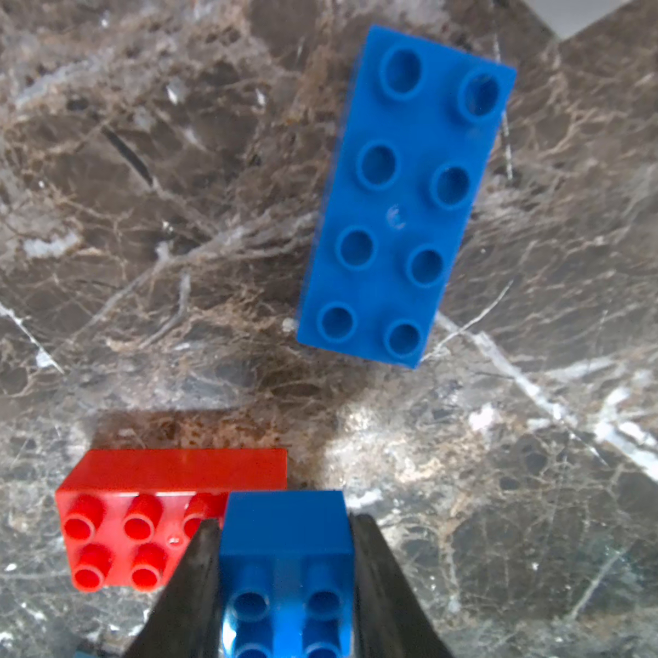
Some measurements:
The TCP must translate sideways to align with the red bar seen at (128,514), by 4cm left.
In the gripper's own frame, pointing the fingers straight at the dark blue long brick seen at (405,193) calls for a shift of 3cm right and 8cm up.
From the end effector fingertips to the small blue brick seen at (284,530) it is 1cm.
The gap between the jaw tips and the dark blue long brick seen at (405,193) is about 8cm.
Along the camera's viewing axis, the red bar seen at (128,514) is 10cm out.
